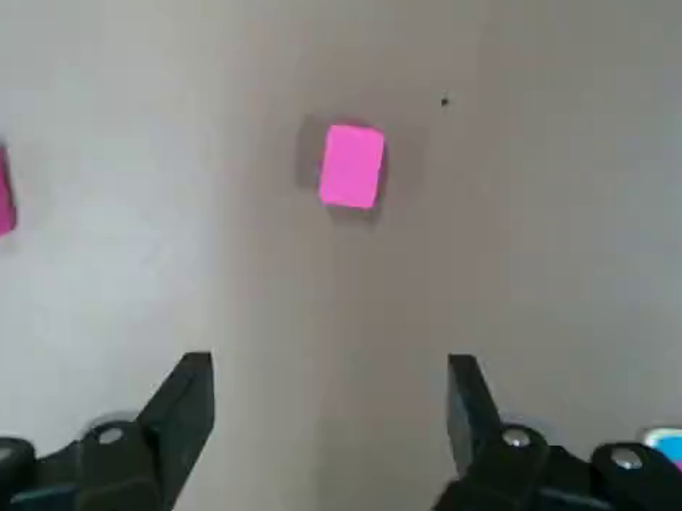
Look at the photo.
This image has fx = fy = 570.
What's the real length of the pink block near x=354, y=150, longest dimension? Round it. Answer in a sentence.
The maximum extent of the pink block near x=354, y=150 is roughly 3 cm.
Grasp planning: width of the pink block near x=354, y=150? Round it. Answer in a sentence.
The width of the pink block near x=354, y=150 is 2 cm.
